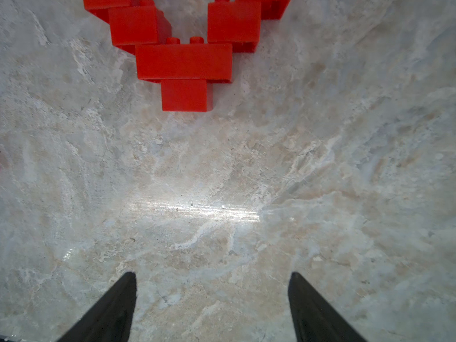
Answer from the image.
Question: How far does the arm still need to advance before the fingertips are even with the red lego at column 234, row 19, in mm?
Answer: 84

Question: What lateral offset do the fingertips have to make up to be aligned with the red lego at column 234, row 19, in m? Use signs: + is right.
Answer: 0.010

